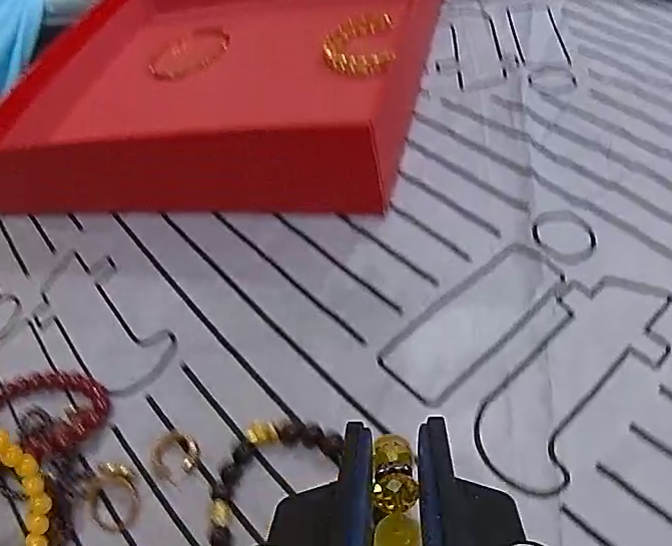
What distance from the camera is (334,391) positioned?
0.214 m

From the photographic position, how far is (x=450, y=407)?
202 millimetres

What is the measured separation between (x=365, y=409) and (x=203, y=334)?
0.075 meters

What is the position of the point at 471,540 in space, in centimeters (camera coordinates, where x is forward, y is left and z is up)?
(8.3, -1.9, -3.9)

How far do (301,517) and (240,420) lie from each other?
12.7 centimetres

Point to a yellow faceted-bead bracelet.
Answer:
(394,537)

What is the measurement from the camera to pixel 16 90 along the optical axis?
33.5cm

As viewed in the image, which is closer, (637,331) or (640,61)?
(637,331)

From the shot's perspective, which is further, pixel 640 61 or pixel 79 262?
pixel 640 61

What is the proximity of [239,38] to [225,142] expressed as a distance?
190mm

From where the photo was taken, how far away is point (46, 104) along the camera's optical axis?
361 millimetres

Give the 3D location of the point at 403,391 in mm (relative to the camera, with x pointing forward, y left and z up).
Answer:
(209, -23, -40)

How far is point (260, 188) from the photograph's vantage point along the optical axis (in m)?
0.266

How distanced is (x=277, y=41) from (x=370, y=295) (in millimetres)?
227

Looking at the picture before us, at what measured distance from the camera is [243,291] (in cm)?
25.2

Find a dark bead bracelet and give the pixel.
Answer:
(244, 469)

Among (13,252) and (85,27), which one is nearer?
(13,252)

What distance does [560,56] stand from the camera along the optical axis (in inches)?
12.77

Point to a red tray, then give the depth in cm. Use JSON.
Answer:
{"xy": [184, 168], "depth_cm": 26.6}

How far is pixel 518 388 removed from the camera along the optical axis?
0.200 meters
